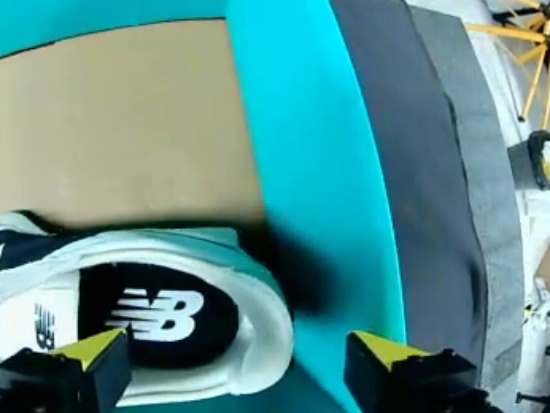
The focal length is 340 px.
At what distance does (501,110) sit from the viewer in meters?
1.42

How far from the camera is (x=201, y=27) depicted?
0.774 ft

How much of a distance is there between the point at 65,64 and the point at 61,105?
3.6cm

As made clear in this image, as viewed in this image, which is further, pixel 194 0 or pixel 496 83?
pixel 496 83

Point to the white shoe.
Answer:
[80, 299]

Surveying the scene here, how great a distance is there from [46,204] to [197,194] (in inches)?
4.34

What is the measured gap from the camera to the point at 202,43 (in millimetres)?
235

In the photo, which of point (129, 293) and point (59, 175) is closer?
point (129, 293)

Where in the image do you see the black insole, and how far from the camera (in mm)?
(185,345), 168 mm

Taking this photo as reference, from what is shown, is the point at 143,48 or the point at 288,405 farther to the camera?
the point at 143,48

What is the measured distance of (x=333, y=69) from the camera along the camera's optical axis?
11.4cm

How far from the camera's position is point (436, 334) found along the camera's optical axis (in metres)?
0.28

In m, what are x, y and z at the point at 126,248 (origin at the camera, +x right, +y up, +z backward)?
(-0.062, -0.018, -0.129)

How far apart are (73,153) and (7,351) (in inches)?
5.70

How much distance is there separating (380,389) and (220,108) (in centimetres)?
20.8

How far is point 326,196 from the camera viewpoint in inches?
5.68

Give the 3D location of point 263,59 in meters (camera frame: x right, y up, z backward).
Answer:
(-0.006, 0.088, -0.187)

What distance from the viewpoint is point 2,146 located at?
0.19 m

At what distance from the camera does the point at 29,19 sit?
6.46 inches
